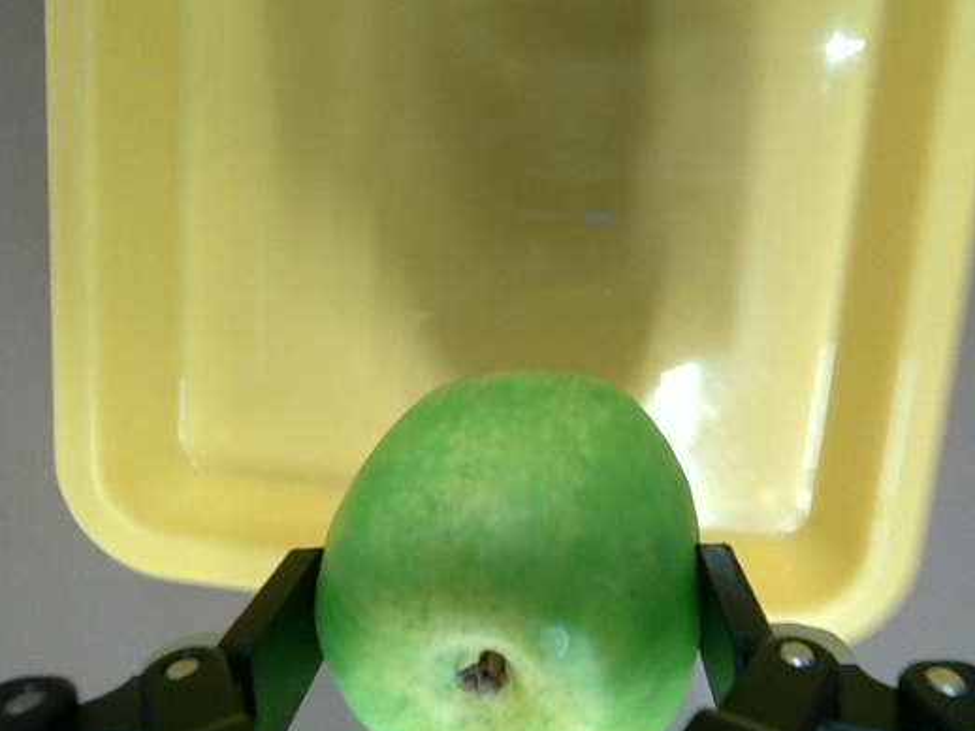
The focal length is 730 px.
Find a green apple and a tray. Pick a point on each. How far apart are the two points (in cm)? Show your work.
Green apple: at (507, 583), depth ≈ 11.8 cm
Tray: at (411, 121), depth ≈ 23.1 cm
Difference in the image plane ≈ 11.0 cm
Depth difference = 23.1 − 11.8 = 11.3 cm
Straight-line distance = √(difference in the image plane² + depth difference²) = √(11.0² + 11.3²) = 15.8 cm
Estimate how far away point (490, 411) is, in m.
0.14
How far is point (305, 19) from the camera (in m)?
0.23
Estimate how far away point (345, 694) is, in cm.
13.2
